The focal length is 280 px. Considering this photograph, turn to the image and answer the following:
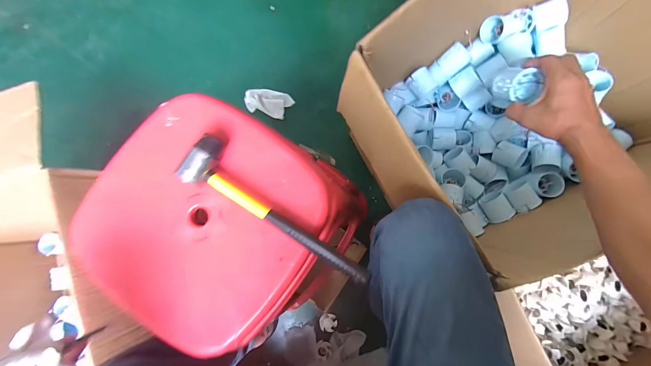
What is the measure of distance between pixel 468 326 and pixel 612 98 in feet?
2.08

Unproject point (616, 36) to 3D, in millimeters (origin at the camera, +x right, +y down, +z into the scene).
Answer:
(549, -278, 538)

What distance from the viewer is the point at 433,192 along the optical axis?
0.37 metres

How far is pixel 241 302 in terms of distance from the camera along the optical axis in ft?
1.08

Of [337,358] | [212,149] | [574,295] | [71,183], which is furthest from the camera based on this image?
[337,358]

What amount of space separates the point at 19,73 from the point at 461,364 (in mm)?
1305

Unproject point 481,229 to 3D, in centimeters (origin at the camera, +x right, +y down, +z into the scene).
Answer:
(32.6, 9.7, 59.5)

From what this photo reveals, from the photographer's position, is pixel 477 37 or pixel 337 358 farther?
pixel 337 358

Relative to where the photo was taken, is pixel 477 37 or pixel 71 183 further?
pixel 477 37

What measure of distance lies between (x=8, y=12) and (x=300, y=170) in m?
1.19

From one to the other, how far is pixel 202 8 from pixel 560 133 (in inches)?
38.26

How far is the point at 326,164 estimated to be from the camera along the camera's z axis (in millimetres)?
679

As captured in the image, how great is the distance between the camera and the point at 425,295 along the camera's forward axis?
30.0 centimetres

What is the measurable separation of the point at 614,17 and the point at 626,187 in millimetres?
440

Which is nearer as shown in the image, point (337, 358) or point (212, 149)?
point (212, 149)

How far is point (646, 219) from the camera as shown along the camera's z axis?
272mm

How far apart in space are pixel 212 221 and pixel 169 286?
87 mm

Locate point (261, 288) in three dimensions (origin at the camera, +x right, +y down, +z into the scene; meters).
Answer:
(-0.074, 0.122, 0.329)

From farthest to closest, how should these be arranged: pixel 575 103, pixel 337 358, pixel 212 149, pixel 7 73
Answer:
1. pixel 7 73
2. pixel 337 358
3. pixel 575 103
4. pixel 212 149

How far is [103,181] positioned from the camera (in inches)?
13.33

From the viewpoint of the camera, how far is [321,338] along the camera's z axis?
0.72 m

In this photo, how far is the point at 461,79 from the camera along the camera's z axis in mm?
609

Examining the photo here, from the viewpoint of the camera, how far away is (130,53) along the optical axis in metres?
0.85
